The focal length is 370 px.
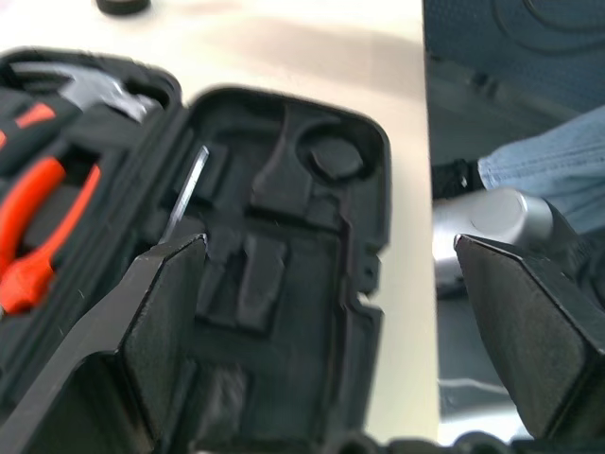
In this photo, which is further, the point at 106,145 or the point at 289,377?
the point at 106,145

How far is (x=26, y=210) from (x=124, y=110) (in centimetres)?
9.2

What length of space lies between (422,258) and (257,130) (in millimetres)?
143

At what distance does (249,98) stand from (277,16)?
155mm

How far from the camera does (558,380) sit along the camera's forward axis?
0.063 metres

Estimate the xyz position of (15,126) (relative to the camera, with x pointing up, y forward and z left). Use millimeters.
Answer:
(62, 228, 176)

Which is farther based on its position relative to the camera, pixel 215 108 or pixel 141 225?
pixel 215 108

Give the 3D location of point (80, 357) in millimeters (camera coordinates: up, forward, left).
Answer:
(-20, 56, 33)

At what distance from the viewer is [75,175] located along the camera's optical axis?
8.89 inches

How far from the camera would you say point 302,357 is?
18.9 cm

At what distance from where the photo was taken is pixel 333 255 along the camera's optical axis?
21.9cm

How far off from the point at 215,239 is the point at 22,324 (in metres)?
0.095

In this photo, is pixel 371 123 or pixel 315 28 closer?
pixel 371 123

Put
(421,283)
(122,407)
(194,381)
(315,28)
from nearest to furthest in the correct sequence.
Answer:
(122,407) < (194,381) < (421,283) < (315,28)

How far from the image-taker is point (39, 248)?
0.195m

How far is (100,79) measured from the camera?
0.864ft

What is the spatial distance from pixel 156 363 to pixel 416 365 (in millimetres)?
166

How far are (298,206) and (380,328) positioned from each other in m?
0.084

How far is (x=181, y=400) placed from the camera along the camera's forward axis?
168 mm

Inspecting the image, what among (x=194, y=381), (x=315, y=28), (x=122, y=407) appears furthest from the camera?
(x=315, y=28)

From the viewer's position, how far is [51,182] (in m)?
0.216

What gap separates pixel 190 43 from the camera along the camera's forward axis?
32.8cm

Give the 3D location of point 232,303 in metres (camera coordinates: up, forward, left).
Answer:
(-0.039, 0.191, 0.036)
